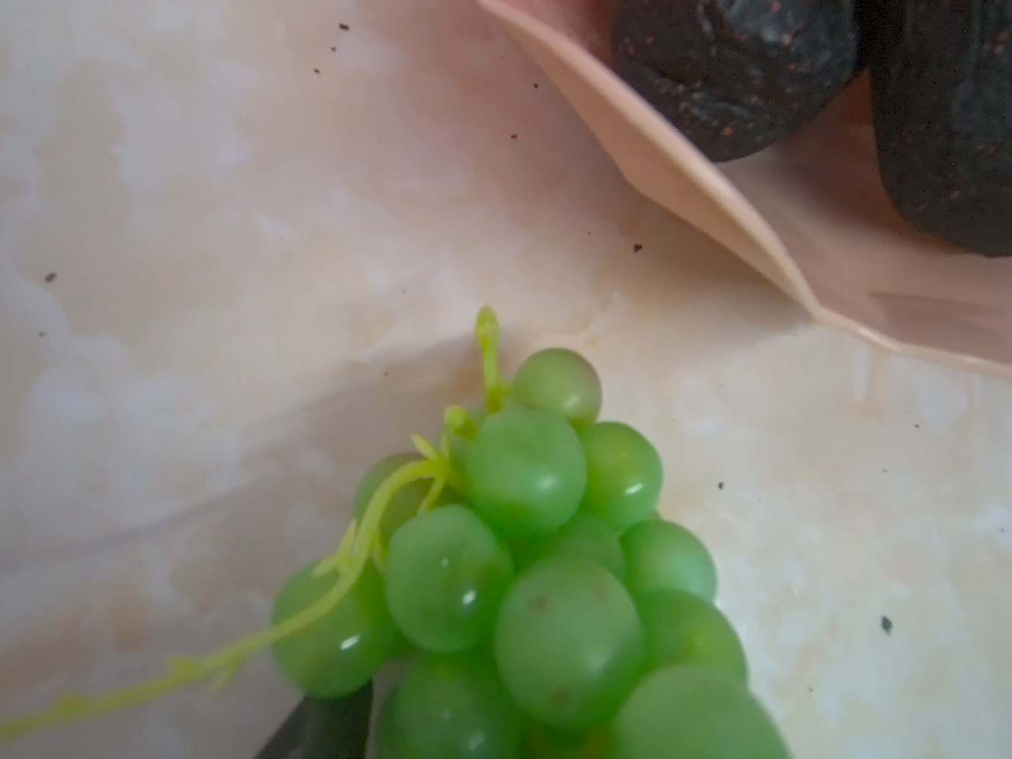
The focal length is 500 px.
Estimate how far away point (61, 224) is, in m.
0.10
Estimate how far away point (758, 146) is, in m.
0.12
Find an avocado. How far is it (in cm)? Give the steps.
Pixel: (734, 18)
Endpoints: (612, 48), (858, 48)
Apparent size = 858 - 612 = 246 px
Real size ≈ 5.3 cm
Depth = focal length · real size / apparent size = 500 · 5.3 / 246 = 10.8 cm
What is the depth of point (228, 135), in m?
0.12
